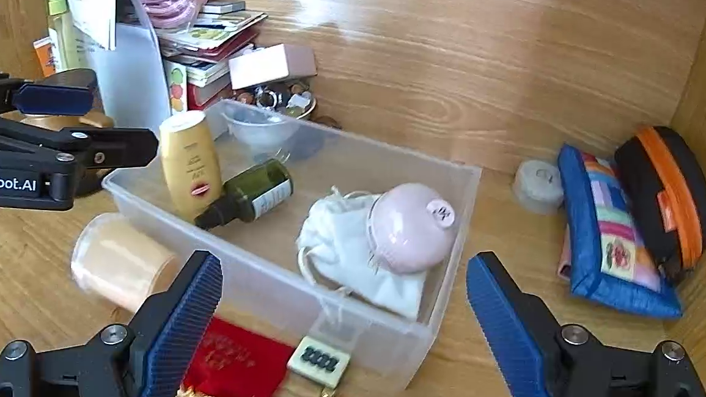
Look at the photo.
please estimate depth for the blue pencil case at <608, 238>
Tell me briefly. 0.244 metres, roughly.
How far does the yellow bottle at <189, 165> lie from the point of view of this shot? Tell me briefly. It's roughly 0.272 metres from the lens.
How far does the yellow bottle at <189, 165> sit from the dark green bottle at <253, 195>? Tell me briefly. That's roughly 0.060 metres.
Would you mind estimating how wide the pink round gadget at <412, 229> is? Tell me briefly. Roughly 0.058 metres.
Hey, which is nearer the camera, the pink round gadget at <412, 229> or the red pouch at <235, 363>? Tell me briefly. Going with the red pouch.
Depth check: which is nearer the camera, the small keypad lock at <319, 360> or the white drawstring pouch at <354, 262>? Tell me briefly. Should be the small keypad lock.
